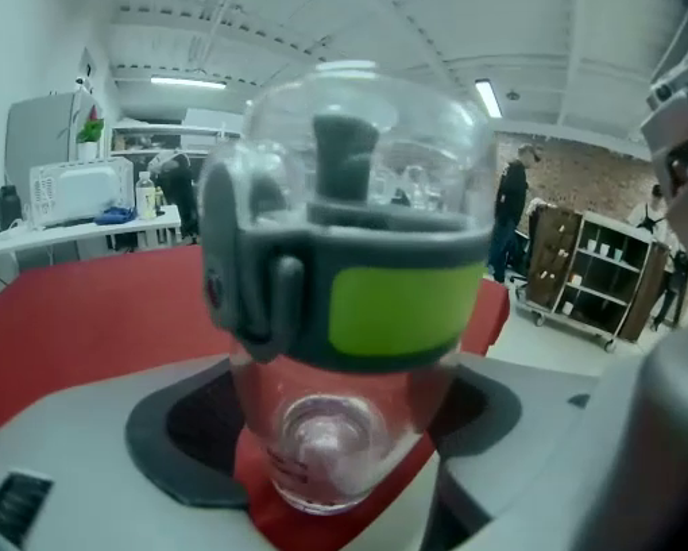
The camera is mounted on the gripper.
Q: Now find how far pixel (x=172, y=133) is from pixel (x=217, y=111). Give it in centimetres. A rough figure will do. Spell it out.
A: one hundred fifty-two centimetres
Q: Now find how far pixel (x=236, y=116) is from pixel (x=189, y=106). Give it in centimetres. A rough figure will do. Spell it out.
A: one hundred twelve centimetres
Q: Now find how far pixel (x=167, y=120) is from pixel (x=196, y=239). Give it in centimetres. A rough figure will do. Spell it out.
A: four hundred two centimetres
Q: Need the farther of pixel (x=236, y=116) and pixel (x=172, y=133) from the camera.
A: pixel (x=236, y=116)
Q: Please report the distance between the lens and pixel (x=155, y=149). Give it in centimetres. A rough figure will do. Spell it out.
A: two hundred seventeen centimetres
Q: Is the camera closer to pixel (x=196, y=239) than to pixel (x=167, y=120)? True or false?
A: true
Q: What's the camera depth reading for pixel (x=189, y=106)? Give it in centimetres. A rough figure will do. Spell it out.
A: two hundred seventy-six centimetres
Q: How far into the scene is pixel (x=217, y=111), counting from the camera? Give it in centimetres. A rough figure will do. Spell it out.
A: three hundred twenty-four centimetres
